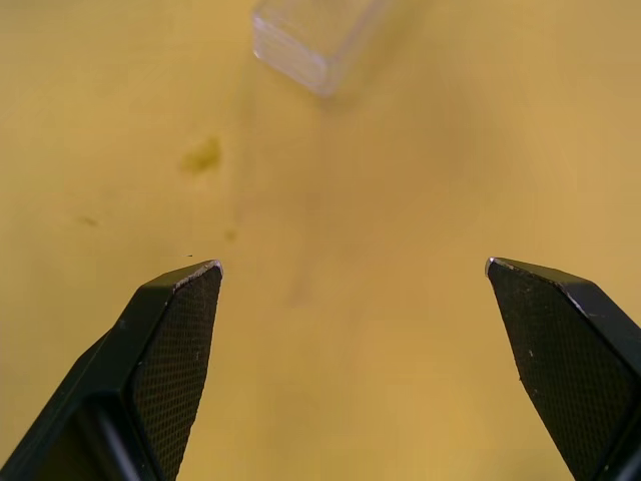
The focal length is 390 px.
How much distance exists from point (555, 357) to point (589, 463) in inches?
0.69

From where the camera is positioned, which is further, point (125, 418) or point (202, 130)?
point (202, 130)

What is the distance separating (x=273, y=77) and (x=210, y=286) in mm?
104

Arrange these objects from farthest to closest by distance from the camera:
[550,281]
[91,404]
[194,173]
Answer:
[194,173], [550,281], [91,404]

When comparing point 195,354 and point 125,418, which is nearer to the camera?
point 125,418

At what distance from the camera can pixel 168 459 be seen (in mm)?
68

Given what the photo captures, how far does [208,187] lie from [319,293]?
6.2 cm

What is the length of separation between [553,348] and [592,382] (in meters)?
0.011

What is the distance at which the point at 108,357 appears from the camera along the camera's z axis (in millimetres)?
60

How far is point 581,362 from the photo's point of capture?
0.219 feet

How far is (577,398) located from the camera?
6.8 centimetres

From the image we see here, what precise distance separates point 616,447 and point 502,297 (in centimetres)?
4.1

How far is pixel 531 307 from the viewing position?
0.272 ft

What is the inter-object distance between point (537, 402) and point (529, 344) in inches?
0.46

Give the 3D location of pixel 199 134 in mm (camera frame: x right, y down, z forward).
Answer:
(-49, -43, 161)

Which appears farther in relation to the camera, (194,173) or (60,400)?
(194,173)

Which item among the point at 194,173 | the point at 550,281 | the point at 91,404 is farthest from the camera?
the point at 194,173

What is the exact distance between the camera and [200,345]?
0.087m

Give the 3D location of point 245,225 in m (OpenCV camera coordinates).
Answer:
(-0.029, -0.006, 0.156)

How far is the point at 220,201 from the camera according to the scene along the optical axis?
15.8 centimetres

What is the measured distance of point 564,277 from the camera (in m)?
0.079

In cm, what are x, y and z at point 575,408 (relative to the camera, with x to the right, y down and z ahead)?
(4.5, 3.0, 6.9)

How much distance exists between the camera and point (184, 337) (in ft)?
0.249
